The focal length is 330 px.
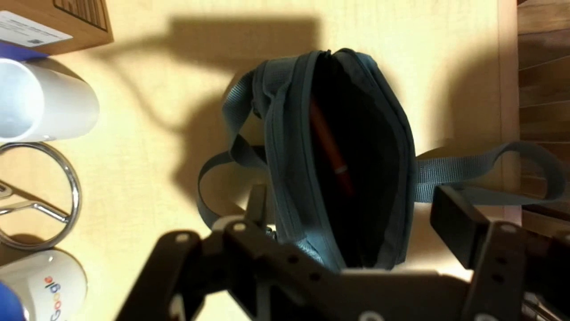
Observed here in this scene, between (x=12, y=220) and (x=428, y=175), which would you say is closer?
(x=428, y=175)

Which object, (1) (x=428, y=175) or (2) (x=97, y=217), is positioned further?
(2) (x=97, y=217)

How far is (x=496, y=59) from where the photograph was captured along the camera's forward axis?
342 mm

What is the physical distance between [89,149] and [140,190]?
0.08m

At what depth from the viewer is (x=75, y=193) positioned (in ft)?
1.30

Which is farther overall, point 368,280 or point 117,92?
point 117,92

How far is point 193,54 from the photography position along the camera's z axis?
379 mm

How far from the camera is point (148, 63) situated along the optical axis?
385 mm

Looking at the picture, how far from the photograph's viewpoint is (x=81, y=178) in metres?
0.40

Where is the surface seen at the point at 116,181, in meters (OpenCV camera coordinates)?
(-0.208, 0.024, 0.397)

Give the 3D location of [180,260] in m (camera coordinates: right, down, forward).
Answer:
(-0.032, 0.030, 0.098)

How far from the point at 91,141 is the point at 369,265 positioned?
13.74 inches

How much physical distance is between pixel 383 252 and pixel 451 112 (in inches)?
7.21

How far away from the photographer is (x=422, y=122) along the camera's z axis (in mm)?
354

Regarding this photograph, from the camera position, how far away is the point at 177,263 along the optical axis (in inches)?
3.81

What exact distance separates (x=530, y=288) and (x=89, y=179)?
1.429 ft

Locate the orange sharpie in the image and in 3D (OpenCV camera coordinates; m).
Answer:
[329, 145], at (0.038, -0.015, 0.299)

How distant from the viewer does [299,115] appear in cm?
22.9
